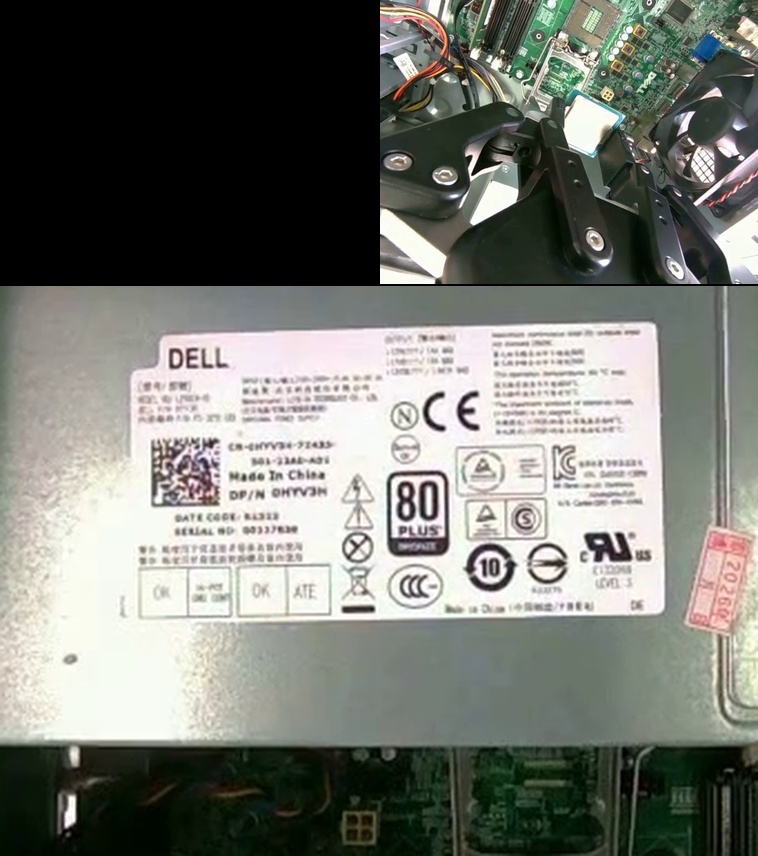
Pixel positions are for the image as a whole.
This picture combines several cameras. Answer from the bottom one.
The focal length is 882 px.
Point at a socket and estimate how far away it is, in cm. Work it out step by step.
Position in the image: (532, 805)
Opposite edges: (458, 808), (614, 808)
Apparent span = 614 - 458 = 156 px
Real span ≈ 4.6 cm
Depth = focal length * real span / apparent span = 882 * 4.6 / 156 = 26.0 cm
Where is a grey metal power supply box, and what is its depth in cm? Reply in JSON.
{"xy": [345, 471], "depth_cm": 12.8}
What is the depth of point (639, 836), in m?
0.267
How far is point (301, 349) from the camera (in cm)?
12.9
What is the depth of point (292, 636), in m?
0.128
